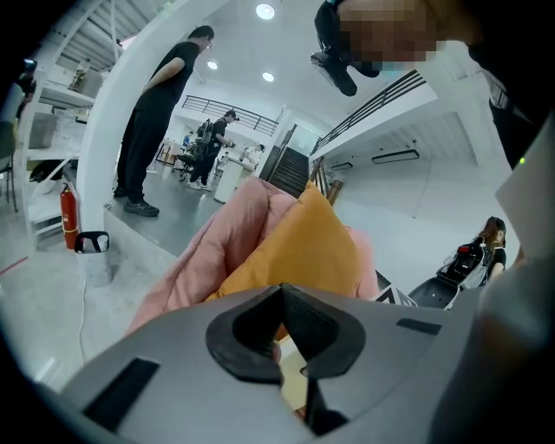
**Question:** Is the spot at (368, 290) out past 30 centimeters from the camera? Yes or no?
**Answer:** yes

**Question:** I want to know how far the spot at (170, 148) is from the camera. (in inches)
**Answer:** about 114.6 inches

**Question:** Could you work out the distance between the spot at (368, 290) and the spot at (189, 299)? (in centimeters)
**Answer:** about 56.9 centimeters

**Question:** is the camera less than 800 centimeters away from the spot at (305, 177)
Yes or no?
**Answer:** yes

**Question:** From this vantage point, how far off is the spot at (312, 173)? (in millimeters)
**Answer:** about 4343 millimeters

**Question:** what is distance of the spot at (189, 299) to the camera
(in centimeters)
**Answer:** about 21.0 centimeters

